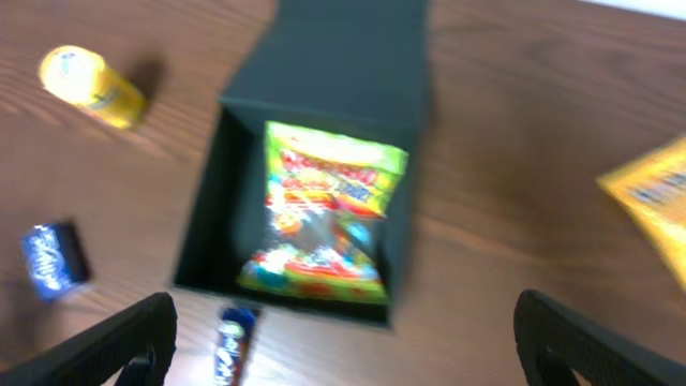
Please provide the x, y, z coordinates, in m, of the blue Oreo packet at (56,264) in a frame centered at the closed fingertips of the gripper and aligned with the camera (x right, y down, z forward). (-0.300, 0.042, 0.270)
